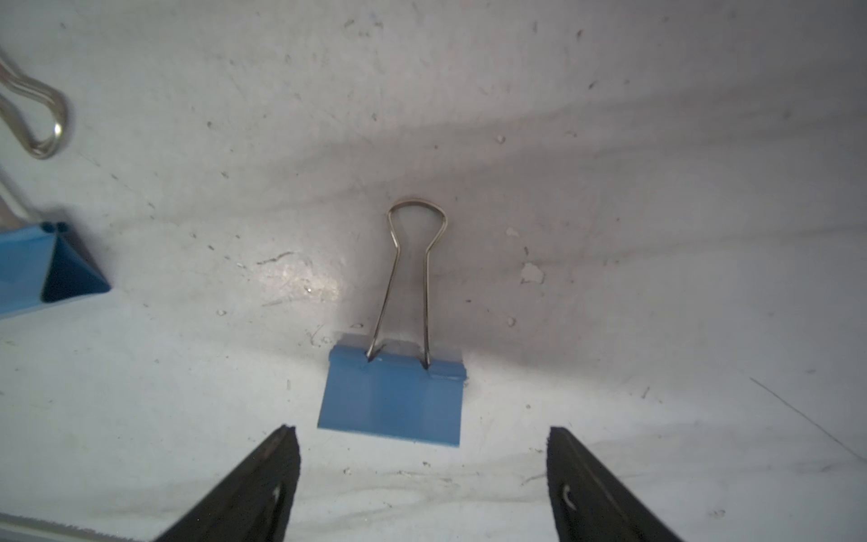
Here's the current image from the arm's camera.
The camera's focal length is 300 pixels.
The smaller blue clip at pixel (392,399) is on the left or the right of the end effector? left
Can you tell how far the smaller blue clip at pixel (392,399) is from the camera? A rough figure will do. roughly 11 cm
